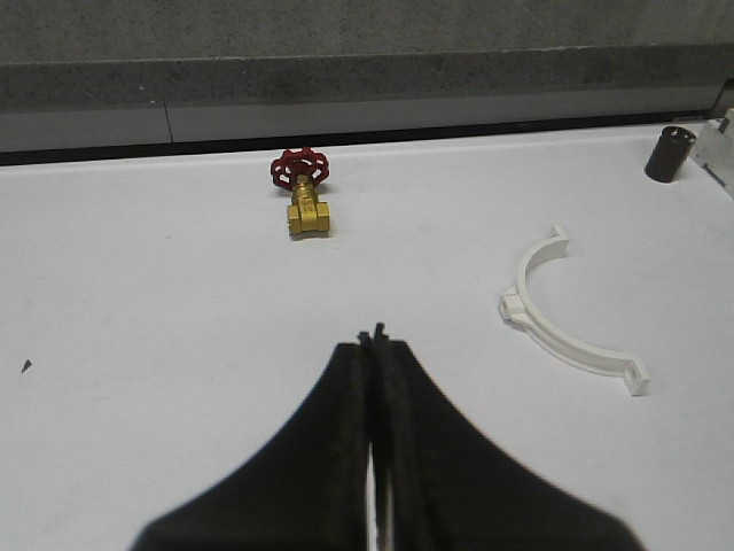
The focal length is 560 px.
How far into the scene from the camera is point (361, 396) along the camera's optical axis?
0.10m

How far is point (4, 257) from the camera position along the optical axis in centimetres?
43.8

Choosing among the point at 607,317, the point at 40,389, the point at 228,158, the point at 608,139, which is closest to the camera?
the point at 40,389

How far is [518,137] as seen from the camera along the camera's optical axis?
597mm

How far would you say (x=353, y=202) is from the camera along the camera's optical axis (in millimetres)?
508

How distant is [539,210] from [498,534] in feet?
1.58

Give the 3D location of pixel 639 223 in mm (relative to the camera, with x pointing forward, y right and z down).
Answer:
(504, 242, -24)

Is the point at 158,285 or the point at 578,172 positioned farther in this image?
the point at 578,172

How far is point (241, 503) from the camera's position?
6.1cm

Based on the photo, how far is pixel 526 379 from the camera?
1.254 ft

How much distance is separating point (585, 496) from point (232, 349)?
0.24m

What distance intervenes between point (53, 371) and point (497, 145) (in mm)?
443

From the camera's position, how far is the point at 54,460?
0.33 meters

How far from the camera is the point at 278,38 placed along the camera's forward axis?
20.37 inches

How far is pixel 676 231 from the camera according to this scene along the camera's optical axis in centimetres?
49.9

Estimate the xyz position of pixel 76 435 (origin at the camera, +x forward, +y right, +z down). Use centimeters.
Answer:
(33.7, -17.3, 11.0)

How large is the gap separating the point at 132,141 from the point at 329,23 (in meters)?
0.22

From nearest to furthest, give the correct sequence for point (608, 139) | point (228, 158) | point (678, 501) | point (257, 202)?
point (678, 501) → point (257, 202) → point (228, 158) → point (608, 139)

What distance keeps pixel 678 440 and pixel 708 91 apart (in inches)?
16.98

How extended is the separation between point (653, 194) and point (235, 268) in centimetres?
39.0

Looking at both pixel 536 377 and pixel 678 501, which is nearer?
pixel 678 501

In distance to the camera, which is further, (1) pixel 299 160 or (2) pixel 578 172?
(2) pixel 578 172

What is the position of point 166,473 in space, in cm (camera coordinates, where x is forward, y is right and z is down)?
(32.4, -11.5, 12.8)
